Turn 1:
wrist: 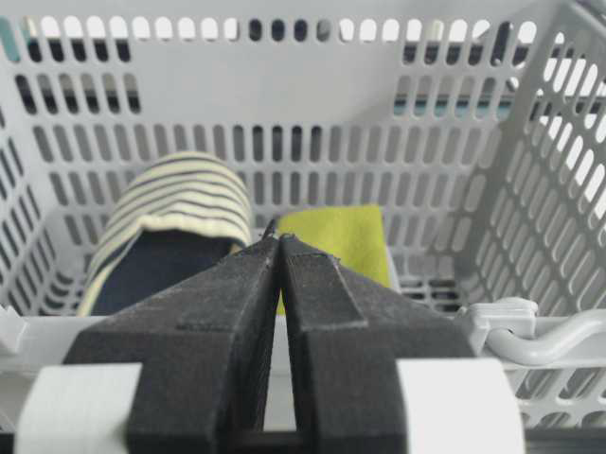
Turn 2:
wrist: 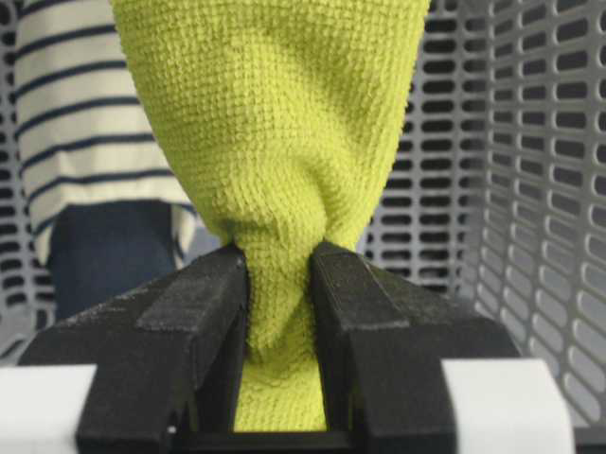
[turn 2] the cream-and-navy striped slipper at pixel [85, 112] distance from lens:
33 cm.
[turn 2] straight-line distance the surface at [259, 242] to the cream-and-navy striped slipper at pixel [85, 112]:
22 cm.
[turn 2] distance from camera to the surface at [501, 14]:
39 cm.
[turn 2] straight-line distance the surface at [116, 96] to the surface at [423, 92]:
24 cm.
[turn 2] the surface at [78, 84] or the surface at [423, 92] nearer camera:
The surface at [78, 84].
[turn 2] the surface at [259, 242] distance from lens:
14 cm.
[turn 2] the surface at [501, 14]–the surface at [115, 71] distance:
24 cm.
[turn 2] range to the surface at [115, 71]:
33 cm.
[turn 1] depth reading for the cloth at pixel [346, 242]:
43 cm.
